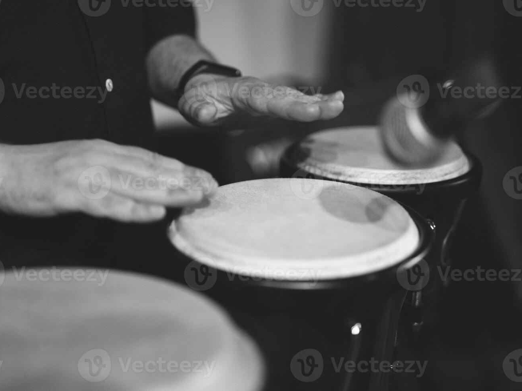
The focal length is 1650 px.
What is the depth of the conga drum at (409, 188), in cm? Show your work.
Opposite edges: (308, 135), (443, 293)
Physical size: about 21.6 cm
Size in pixels = sqrt((443 - 308)^2 + (293 - 135)^2) = 208 px
Distance from the camera = focal length * physical size / size in pixels = 1650 * 21.6 / 208 = 171.3 cm
